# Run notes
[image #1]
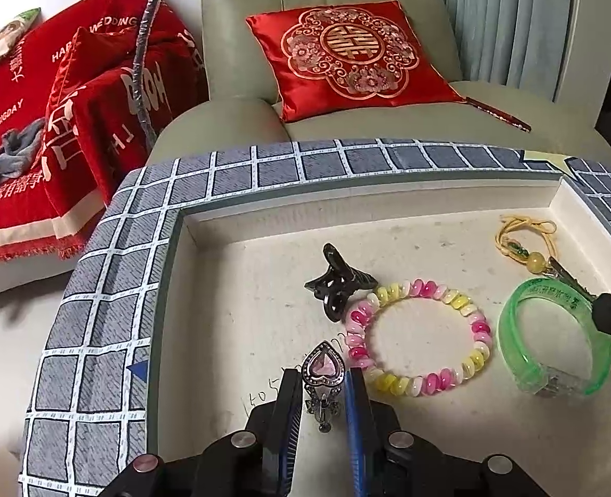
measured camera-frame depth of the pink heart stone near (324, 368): 0.126 metres
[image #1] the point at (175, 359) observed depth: 0.132 metres
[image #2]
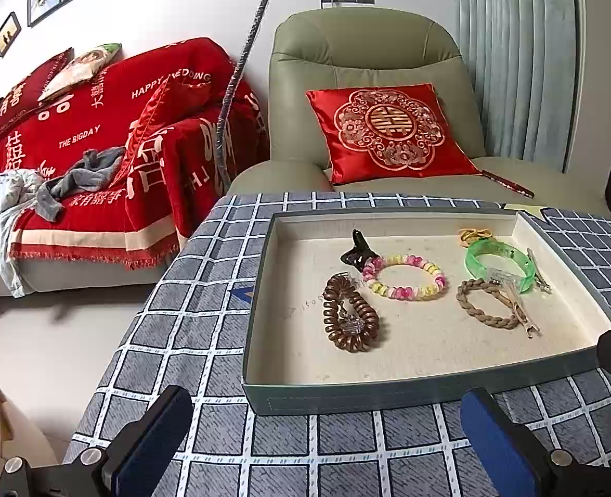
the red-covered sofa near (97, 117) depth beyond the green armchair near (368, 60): 0.261 metres
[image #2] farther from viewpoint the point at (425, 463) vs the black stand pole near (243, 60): the black stand pole near (243, 60)
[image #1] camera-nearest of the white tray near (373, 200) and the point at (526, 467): the point at (526, 467)
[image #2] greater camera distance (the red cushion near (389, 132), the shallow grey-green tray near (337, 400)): the red cushion
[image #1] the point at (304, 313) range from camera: 0.161 metres
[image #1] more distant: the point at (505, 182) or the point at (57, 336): the point at (505, 182)
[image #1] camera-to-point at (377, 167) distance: 0.268 metres
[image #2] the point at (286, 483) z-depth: 0.138 metres
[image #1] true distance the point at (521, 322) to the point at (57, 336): 0.288 metres
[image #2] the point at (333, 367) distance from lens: 0.203 metres
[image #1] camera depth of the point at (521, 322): 0.144 metres
